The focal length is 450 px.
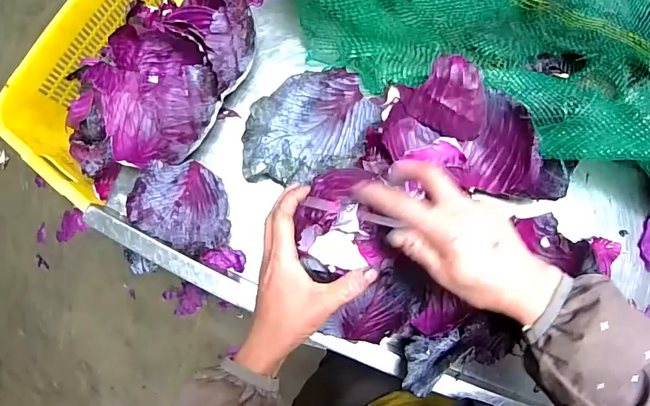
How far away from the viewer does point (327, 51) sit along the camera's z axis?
0.473 m

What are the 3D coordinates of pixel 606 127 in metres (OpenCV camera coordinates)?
(0.292, -0.075, 0.388)

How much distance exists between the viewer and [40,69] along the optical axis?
746 mm

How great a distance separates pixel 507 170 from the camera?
43.0 cm

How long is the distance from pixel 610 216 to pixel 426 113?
274mm

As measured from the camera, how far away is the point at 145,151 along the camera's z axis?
47.2 centimetres

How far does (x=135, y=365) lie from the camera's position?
1.215 m

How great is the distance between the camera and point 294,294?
1.149 ft

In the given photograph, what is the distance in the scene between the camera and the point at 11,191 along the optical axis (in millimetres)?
1238

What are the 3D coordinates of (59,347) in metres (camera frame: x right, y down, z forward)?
(-0.848, 0.475, 1.198)

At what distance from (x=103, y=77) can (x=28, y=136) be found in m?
0.511

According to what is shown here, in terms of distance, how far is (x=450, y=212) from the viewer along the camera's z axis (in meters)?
0.309

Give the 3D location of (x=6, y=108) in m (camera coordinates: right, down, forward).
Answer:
(-0.630, -0.189, 0.706)

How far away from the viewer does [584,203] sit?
46.3 centimetres
